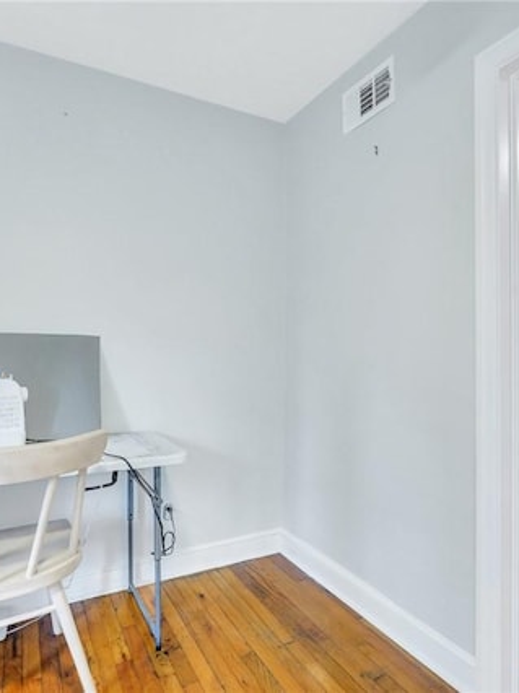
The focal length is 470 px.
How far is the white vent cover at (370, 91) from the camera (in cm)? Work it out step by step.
Opposite edges: (391, 57), (344, 132)
Physical span ≈ 38.4 cm
Span in pixels = √((391 - 344)² + (132 - 57)²) = 89 px
Distance from the camera = focal length · physical span / span in pixels = 470 · 38.4 / 89 = 202.8 cm
